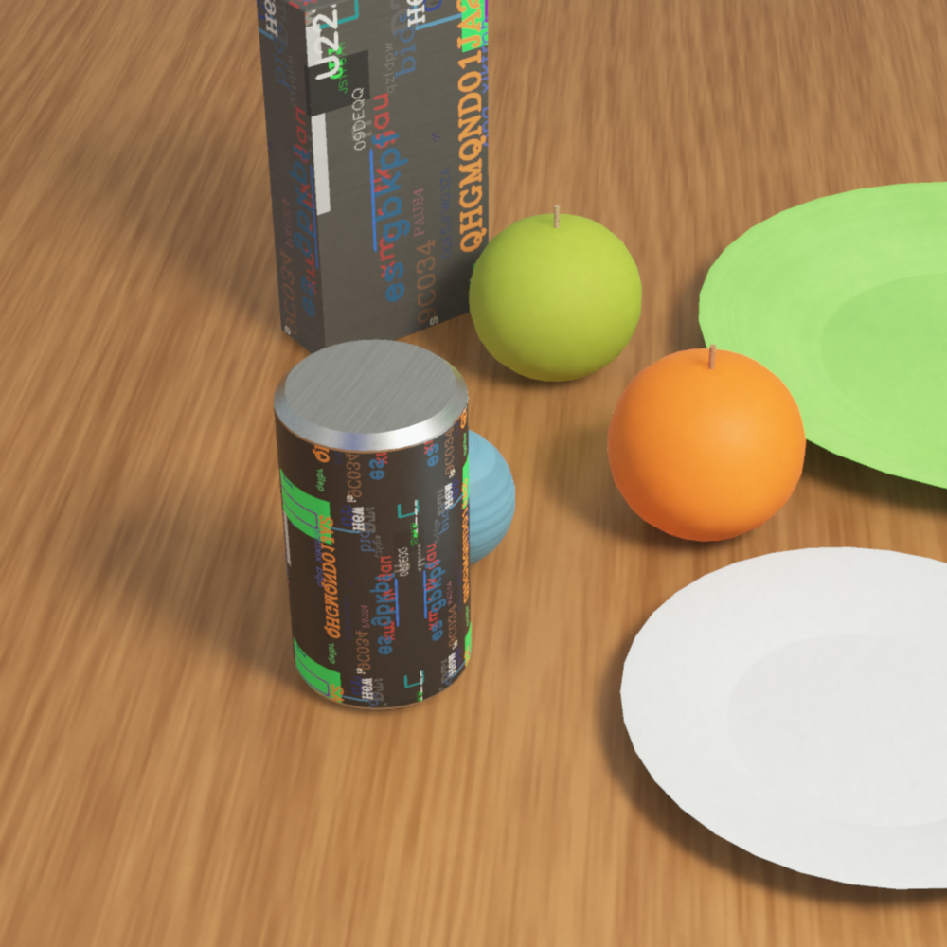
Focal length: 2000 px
Confirm or deny: the can is wider than 10 centimetres. Write 1 for yes and 0 for no.
0
camera to the can distance pls
67.1 centimetres
Can u tell how long the can is
13.3 centimetres
